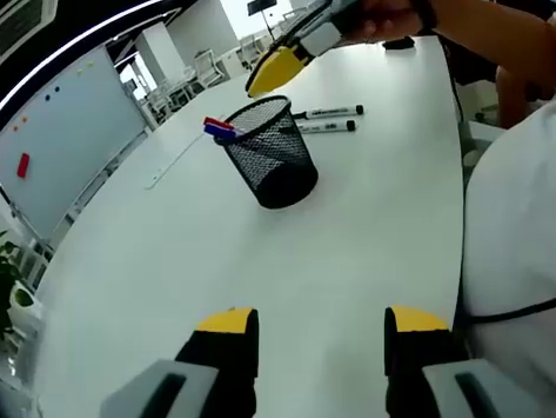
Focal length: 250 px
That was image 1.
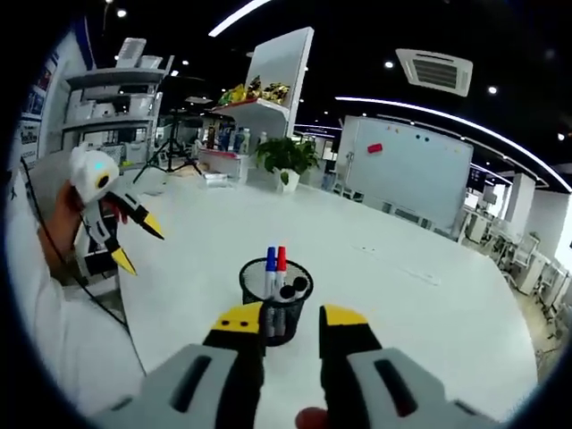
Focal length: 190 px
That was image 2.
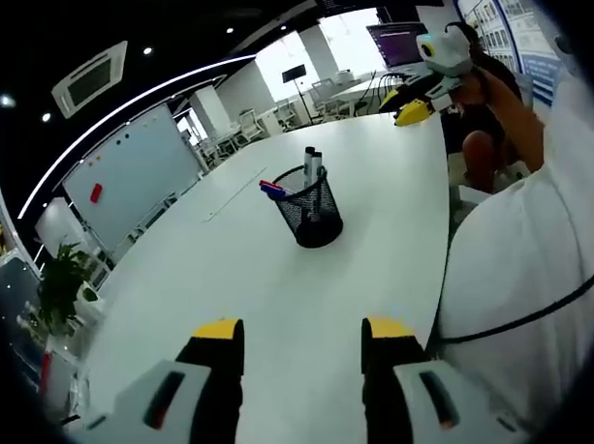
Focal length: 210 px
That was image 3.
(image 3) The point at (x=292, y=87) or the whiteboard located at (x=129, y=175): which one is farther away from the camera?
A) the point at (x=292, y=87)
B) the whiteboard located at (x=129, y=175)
A) the point at (x=292, y=87)
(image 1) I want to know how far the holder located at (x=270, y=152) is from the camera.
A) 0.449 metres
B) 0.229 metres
B) 0.229 metres
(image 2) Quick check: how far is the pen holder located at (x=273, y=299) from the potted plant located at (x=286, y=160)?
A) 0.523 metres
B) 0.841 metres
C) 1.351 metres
B) 0.841 metres
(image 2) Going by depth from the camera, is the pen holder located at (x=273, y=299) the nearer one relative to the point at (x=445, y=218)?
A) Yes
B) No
A) Yes
